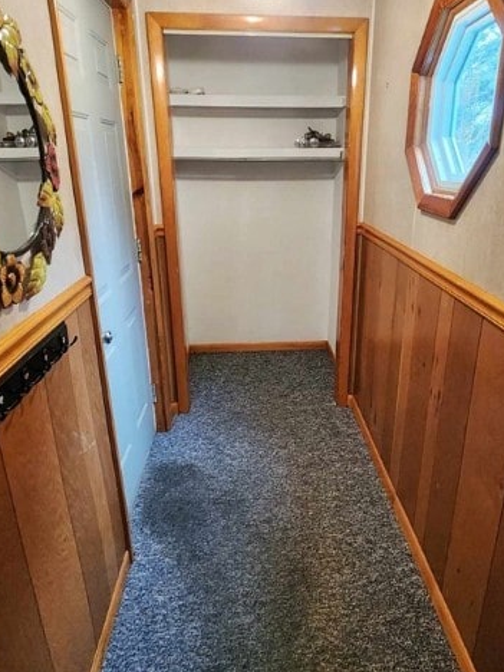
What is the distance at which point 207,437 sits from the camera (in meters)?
2.53

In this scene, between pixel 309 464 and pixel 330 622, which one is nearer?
pixel 330 622

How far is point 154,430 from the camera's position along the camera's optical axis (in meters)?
2.53

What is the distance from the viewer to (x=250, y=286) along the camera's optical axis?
3378 millimetres

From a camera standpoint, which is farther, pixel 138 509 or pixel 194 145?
pixel 194 145

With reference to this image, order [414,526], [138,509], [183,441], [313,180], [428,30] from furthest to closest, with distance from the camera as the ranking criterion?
1. [313,180]
2. [183,441]
3. [138,509]
4. [414,526]
5. [428,30]

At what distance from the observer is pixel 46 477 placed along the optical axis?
3.68 ft

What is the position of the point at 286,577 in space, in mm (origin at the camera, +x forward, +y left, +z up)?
(1696, -137, -900)

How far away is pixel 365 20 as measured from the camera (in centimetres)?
209

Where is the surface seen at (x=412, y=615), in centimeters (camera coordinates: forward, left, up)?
(153, -56, -96)

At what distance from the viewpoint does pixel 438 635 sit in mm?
1467

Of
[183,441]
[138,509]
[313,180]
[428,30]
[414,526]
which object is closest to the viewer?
[428,30]

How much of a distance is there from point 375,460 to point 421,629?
0.83 m

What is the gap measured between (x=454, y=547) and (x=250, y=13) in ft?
8.02

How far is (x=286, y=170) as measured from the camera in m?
3.02

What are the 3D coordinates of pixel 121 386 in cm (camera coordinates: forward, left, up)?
(199, 56, -22)

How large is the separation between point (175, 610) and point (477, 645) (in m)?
0.97

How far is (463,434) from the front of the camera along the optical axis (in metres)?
1.31

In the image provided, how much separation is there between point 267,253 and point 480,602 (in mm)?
2501

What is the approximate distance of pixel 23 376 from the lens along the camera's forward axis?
3.21ft

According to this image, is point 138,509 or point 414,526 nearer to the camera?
point 414,526

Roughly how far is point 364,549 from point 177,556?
745mm

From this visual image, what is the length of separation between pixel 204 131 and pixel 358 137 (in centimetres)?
113
